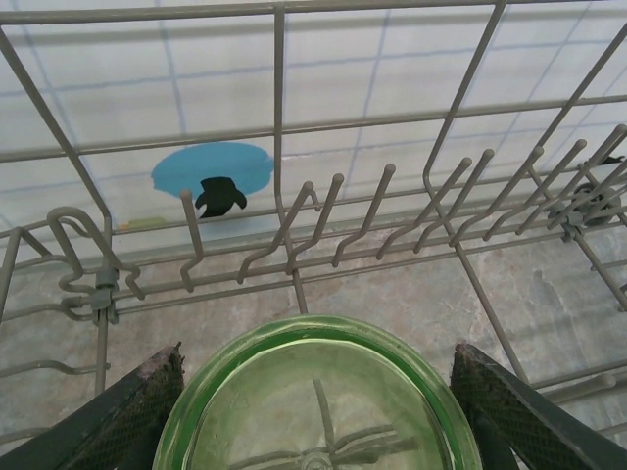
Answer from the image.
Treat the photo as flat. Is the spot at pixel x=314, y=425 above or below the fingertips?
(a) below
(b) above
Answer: (a) below
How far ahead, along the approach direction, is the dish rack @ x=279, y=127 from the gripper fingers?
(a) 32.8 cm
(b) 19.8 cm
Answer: (b) 19.8 cm
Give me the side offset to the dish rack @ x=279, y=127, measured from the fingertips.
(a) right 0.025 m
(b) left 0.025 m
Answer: (b) left 0.025 m
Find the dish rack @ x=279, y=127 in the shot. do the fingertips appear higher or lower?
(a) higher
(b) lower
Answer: (b) lower
